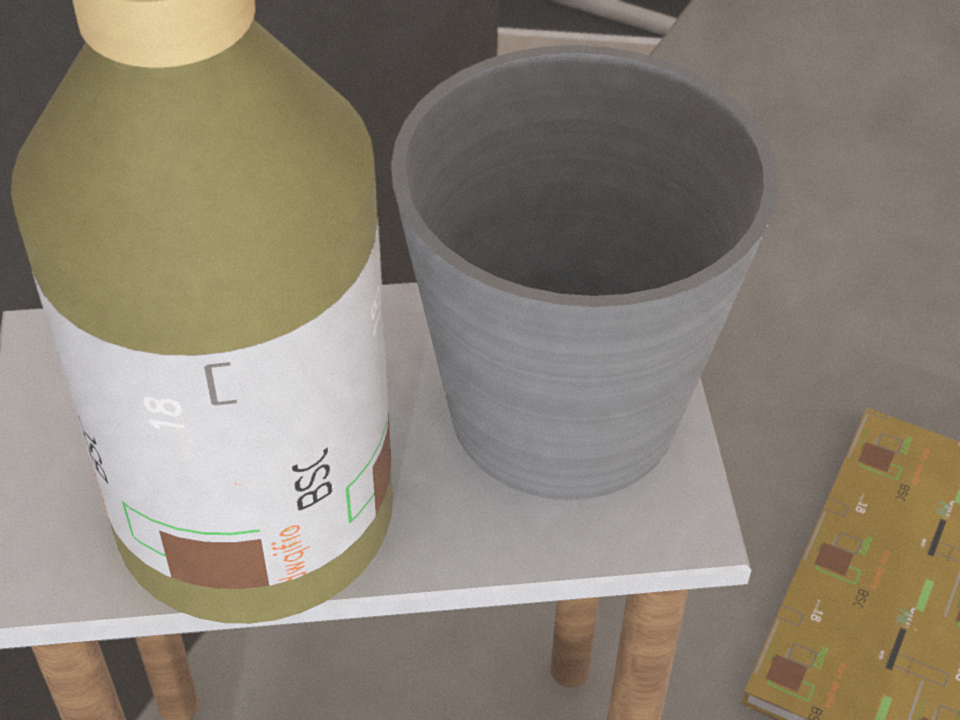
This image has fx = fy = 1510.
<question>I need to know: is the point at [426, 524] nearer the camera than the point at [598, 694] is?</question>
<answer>yes</answer>
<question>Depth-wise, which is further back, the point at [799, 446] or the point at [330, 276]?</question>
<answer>the point at [799, 446]</answer>
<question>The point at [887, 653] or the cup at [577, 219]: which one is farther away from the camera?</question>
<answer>The point at [887, 653] is farther.</answer>
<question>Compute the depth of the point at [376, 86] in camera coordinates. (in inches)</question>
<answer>Close to 38.8 in.</answer>
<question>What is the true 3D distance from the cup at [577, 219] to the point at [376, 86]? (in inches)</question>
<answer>They're about 24.7 in apart.</answer>
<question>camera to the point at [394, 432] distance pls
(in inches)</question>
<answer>Around 15.1 in.</answer>
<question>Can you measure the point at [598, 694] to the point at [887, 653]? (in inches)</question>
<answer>4.3 in or so.</answer>
